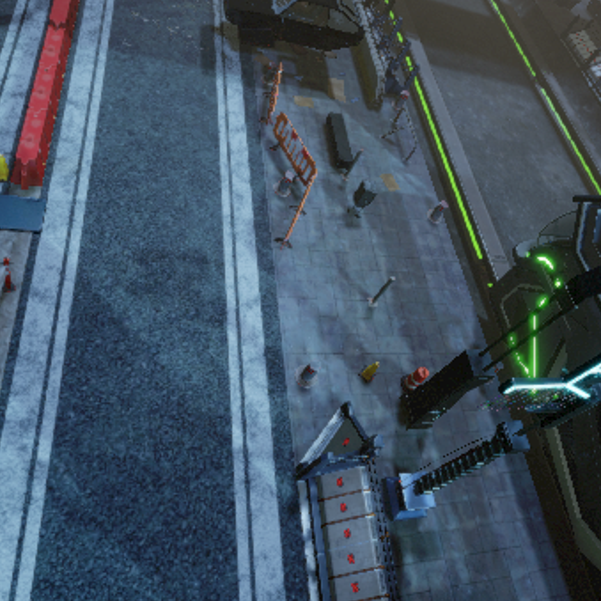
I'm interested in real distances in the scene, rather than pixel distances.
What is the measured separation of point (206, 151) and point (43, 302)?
5124mm

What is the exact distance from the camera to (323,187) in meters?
14.2

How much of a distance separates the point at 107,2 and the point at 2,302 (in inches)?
371

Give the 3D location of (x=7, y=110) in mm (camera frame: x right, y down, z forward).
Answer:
(-6317, -4185, 12231)

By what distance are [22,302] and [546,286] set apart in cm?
1006

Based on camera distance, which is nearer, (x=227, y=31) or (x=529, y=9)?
(x=227, y=31)

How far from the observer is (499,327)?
14.1m

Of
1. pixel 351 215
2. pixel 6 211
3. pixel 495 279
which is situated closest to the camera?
pixel 6 211

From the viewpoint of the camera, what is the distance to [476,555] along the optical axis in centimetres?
1094

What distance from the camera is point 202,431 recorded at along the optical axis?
34.2 ft

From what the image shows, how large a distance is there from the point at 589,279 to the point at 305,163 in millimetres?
8389

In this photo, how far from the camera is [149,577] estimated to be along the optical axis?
9263 millimetres

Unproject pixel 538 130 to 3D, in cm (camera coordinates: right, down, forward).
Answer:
(942, -676, 2098)

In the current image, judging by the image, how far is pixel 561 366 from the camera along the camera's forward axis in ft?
39.0

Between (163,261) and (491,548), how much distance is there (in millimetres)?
8181

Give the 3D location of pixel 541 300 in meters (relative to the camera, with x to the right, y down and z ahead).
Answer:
(5.33, -0.07, 12.33)

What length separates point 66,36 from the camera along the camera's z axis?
1308cm

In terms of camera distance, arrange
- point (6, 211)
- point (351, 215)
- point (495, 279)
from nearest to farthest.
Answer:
point (6, 211) < point (351, 215) < point (495, 279)

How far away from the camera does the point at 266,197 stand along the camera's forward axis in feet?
43.9

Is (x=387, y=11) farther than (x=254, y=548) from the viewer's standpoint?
Yes

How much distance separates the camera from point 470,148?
18908mm

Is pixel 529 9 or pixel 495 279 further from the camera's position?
pixel 529 9

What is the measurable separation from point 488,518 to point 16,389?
861 centimetres
